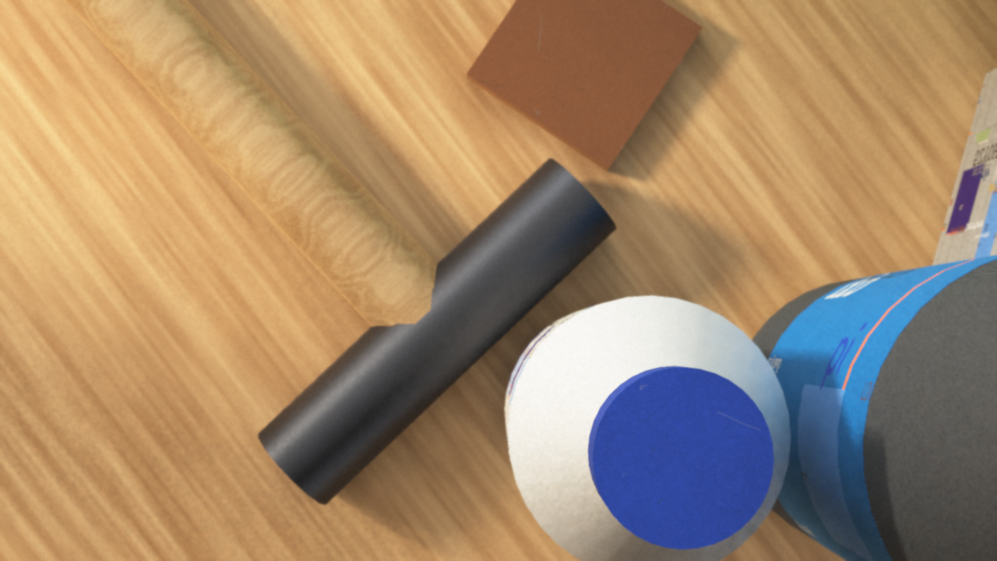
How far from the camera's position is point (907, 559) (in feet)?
0.826

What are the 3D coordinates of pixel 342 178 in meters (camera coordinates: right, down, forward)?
(-0.042, -0.028, 0.398)

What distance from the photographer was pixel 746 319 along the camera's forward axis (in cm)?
41.7

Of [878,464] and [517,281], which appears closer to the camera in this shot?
[878,464]

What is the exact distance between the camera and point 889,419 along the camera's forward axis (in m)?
0.251

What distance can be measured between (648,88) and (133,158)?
148 millimetres

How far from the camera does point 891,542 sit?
0.259 m

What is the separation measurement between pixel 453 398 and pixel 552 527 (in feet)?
0.422

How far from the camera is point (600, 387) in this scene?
268 millimetres

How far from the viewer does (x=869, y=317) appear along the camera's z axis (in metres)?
0.300

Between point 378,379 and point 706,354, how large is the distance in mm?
136

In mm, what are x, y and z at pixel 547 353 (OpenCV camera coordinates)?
(10, 14, 292)

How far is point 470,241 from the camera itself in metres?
0.398

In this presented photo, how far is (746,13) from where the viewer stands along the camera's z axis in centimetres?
42.1

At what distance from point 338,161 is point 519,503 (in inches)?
4.27

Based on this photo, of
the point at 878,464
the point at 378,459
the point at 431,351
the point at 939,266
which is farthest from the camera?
the point at 378,459

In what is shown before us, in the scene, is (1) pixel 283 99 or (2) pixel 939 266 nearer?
(2) pixel 939 266

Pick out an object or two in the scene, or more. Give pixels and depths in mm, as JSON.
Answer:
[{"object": "bottle", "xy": [646, 432], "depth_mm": 243}, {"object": "tile", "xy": [584, 66], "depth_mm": 413}]
